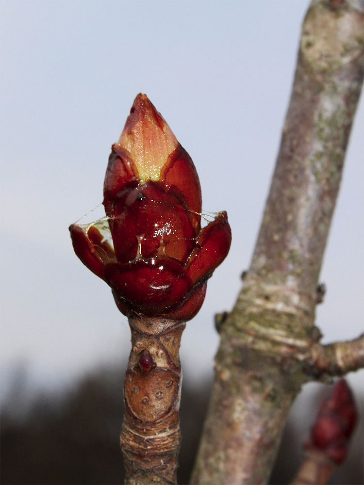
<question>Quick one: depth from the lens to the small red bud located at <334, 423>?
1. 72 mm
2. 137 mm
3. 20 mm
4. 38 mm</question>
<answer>2.</answer>
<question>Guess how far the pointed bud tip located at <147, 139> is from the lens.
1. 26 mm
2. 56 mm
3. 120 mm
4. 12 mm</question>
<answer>3.</answer>
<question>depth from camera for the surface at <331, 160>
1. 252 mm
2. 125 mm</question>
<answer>2.</answer>
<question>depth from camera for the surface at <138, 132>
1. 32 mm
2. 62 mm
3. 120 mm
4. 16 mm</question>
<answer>3.</answer>
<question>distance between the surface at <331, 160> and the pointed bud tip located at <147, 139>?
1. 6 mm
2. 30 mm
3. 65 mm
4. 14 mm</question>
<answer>2.</answer>
